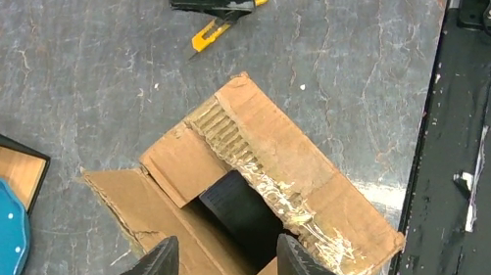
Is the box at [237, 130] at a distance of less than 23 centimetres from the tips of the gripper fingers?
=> Yes
